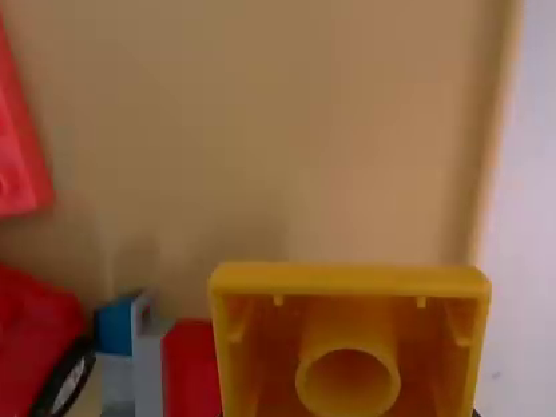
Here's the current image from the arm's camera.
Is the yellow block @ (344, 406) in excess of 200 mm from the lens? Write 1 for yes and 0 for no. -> 0
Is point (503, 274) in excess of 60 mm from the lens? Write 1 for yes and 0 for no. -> 1
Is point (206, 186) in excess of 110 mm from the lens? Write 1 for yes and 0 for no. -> 1
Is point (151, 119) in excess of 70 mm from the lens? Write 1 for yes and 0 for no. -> 1
